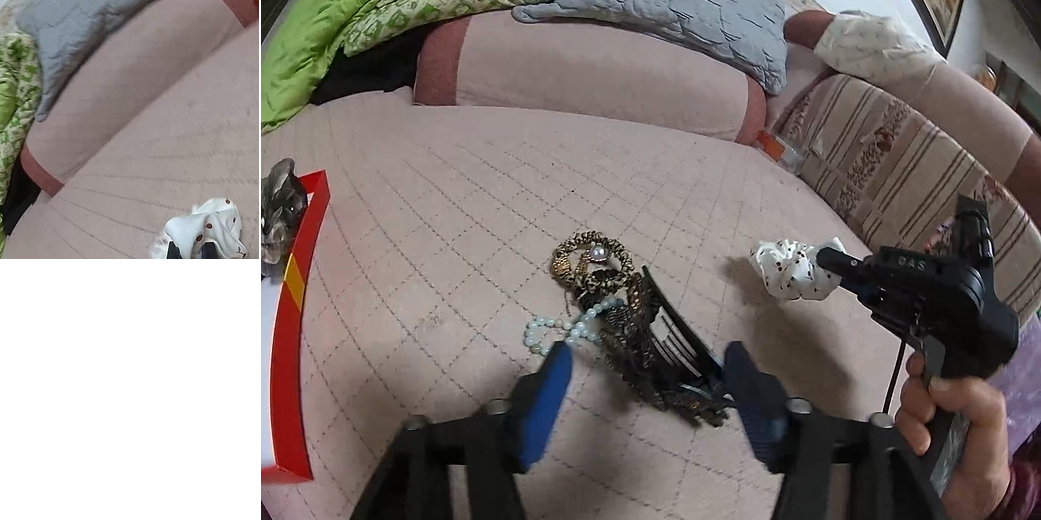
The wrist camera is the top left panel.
Operator: Report the point-to-point distance between the spot at pixel (66,169) and the white dotted scrunchie seen at (212,230). (Unit: m)
Robot: 0.562 m
Operator: Let me know how far beyond the spot at pixel (199,105) the spot at pixel (32,206) sits along the viewing direction. (Unit: m)
Robot: 0.366 m
Operator: What depth does the camera see the spot at pixel (107,34) at? (Unit: m)
Robot: 0.558 m
Operator: Estimate depth: the white dotted scrunchie seen at (212,230). (Unit: m)
Robot: 0.119 m
Operator: I want to know how far the spot at pixel (77,141) is from the camera. (Unit: m)
Robot: 0.604 m
